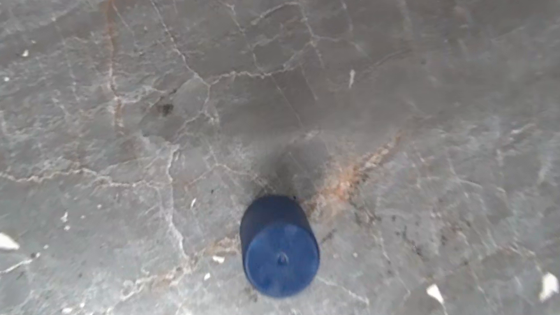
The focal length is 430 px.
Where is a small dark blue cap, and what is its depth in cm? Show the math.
Position in the image: (275, 230)
Opposite edges: (243, 249), (317, 242)
Size in pixels = sqrt((317 - 243)^2 + (249 - 242)^2) = 74 px
Real size ≈ 2.4 cm
Depth = focal length * real size / size in pixels = 430 * 2.4 / 74 = 13.9 cm
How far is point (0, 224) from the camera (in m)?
0.151
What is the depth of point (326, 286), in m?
0.164
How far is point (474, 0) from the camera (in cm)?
15.7
